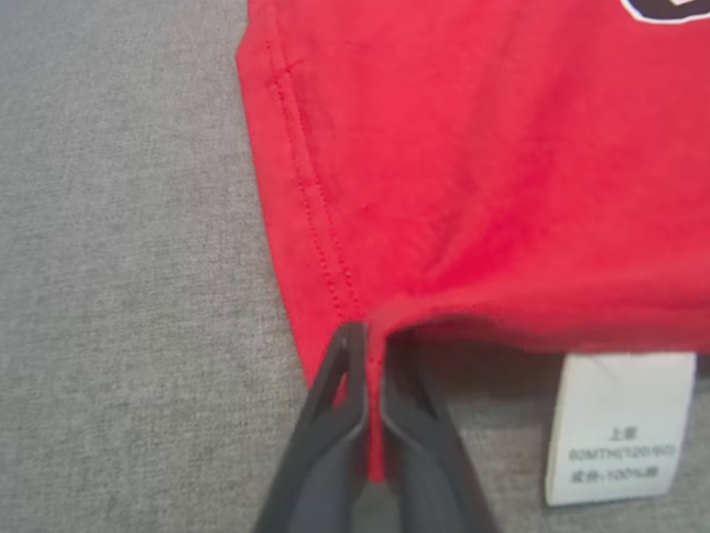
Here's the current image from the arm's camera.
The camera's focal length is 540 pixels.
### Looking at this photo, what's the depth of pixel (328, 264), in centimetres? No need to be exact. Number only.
14

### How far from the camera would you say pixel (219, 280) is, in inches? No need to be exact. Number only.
6

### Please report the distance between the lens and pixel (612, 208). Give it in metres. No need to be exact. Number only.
0.14

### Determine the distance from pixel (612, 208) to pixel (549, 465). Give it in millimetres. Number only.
70

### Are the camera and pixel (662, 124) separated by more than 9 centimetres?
yes

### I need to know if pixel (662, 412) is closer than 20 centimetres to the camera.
yes

